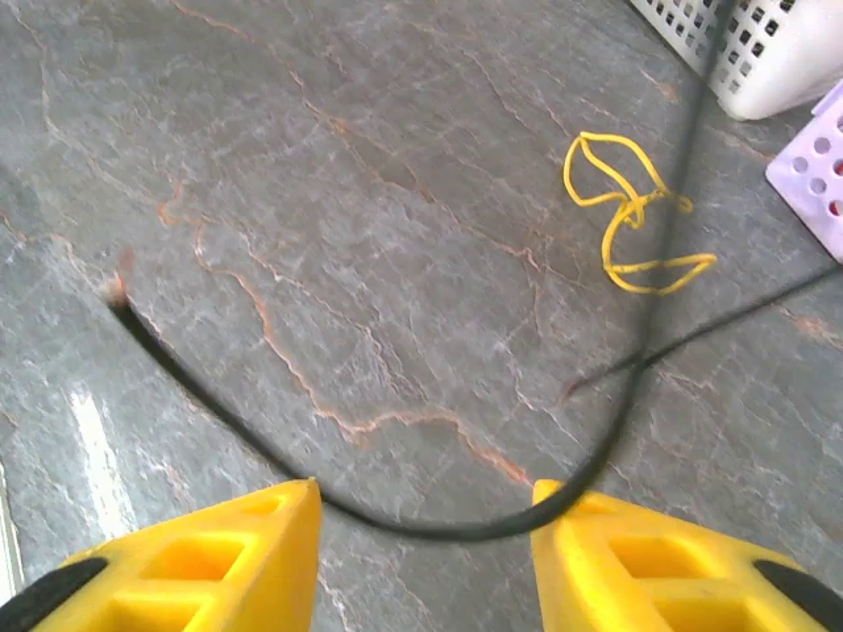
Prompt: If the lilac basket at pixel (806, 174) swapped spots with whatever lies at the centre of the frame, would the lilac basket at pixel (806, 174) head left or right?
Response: Left

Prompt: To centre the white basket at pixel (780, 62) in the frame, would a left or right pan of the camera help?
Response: Right

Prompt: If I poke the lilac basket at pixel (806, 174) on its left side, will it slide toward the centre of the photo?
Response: No

